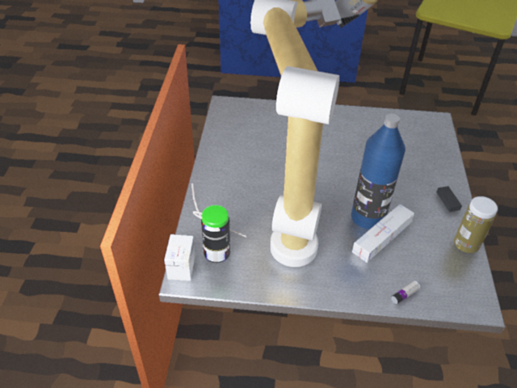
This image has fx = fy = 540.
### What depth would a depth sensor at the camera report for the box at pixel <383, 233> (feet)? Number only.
4.2

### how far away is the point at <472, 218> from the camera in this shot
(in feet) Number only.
4.0

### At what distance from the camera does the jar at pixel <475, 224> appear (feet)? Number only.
4.0

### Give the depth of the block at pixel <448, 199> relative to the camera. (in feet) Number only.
4.6

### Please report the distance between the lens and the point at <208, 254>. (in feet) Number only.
4.1

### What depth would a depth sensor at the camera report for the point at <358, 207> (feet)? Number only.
4.3

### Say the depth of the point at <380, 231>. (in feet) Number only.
4.2

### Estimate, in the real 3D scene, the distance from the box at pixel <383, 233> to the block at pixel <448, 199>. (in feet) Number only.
0.8

